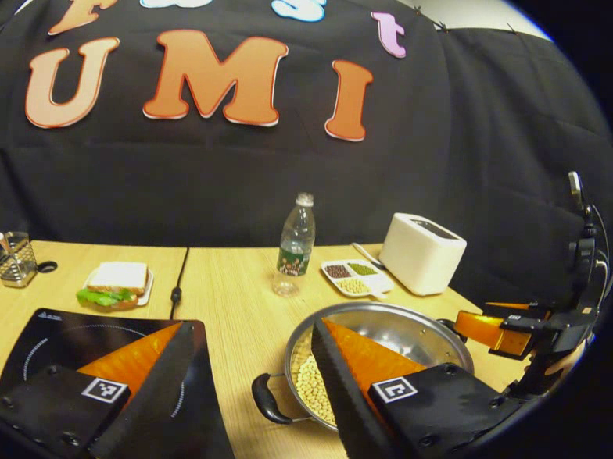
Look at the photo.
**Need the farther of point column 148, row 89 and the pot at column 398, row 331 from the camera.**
Point column 148, row 89.

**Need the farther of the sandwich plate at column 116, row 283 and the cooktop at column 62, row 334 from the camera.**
The sandwich plate.

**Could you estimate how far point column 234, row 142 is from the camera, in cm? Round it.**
60 centimetres.

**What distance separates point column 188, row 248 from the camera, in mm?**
607 millimetres.

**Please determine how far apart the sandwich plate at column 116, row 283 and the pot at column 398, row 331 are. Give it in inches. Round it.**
19 inches.

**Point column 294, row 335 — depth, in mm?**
297 millimetres.

